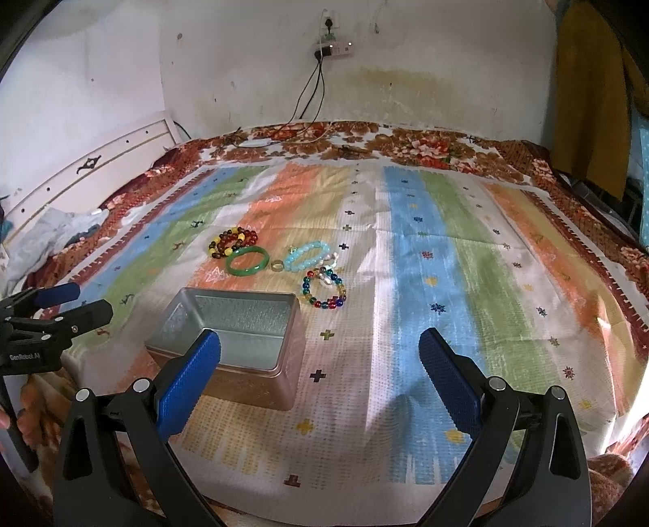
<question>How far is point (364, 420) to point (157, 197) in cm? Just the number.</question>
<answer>86.4</answer>
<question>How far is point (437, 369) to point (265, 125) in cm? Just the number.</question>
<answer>127.7</answer>
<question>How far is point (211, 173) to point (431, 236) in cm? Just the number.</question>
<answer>77.5</answer>
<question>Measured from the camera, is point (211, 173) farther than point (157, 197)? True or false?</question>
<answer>true</answer>
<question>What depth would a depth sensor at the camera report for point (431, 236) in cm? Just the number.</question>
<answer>42.6</answer>
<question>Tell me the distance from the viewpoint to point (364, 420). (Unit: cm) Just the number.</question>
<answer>19.0</answer>
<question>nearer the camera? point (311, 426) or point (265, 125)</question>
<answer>point (311, 426)</answer>
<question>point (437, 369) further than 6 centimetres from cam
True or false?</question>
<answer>true</answer>
